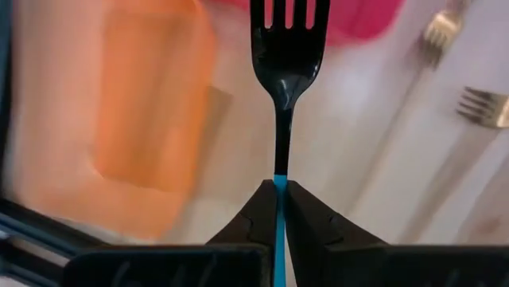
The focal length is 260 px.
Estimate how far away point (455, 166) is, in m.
0.229
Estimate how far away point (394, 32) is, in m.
0.213
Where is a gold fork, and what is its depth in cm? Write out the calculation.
Location: (483, 104)
Opposite edges: (481, 124), (488, 92)
Span in pixels = √((488 − 481)² + (124 − 92)²) = 33 px
Real span ≈ 2.7 cm
Distance = focal length × real span / span in pixels = 260 × 2.7 / 33 = 21.3 cm
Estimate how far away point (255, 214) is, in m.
0.073
